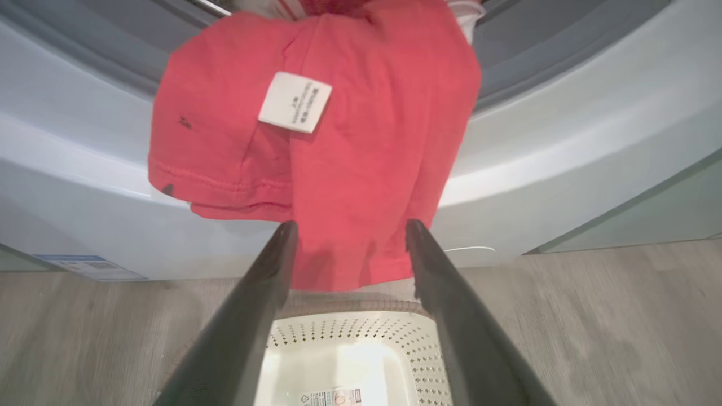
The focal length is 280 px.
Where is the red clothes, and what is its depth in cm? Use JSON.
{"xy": [338, 141], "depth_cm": 14.8}
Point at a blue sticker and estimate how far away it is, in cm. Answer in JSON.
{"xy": [91, 265], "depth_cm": 32.0}
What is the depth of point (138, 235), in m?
0.25
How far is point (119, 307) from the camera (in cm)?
40.0
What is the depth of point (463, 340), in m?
0.06
